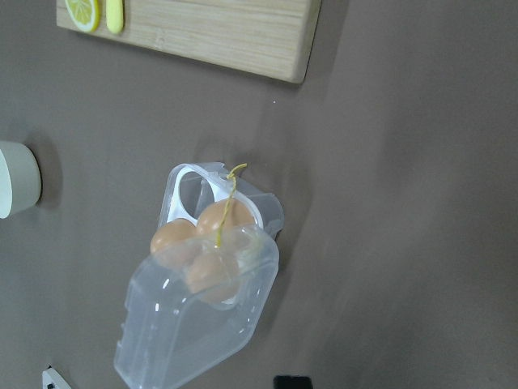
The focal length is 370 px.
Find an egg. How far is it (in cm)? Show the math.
Position in the image: (209, 271)
Opposite edges: (185, 277), (235, 277)
Size in pixels = 235 − 185 = 50 px
Physical size ≈ 2.8 cm
Distance from the camera = focal length × physical size / size in pixels = 370 × 2.8 / 50 = 20.7 cm
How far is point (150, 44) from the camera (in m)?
0.338
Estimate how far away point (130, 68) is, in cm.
38.7
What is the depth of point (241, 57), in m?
0.279
